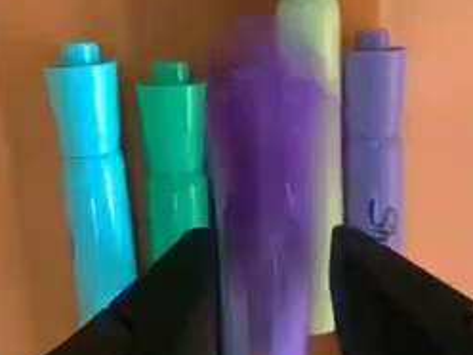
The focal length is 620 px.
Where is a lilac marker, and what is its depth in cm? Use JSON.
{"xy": [372, 146], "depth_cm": 16.7}
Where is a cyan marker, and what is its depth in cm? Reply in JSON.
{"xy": [90, 174], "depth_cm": 16.4}
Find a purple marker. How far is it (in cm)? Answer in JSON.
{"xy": [264, 184], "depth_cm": 16.1}
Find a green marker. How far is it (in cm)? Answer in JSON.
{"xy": [168, 146], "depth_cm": 16.3}
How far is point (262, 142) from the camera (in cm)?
16.0
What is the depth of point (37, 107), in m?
0.172
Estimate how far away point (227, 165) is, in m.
0.163
